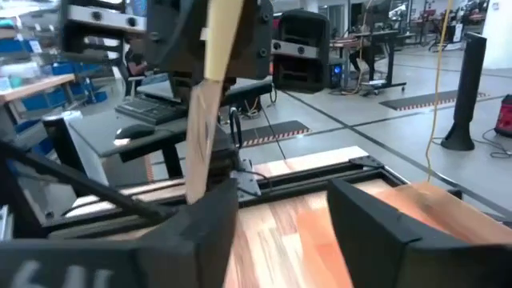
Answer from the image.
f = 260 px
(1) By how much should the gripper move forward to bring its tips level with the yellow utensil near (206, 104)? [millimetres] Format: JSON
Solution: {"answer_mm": 54}
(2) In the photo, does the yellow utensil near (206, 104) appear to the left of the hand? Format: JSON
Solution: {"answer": true}
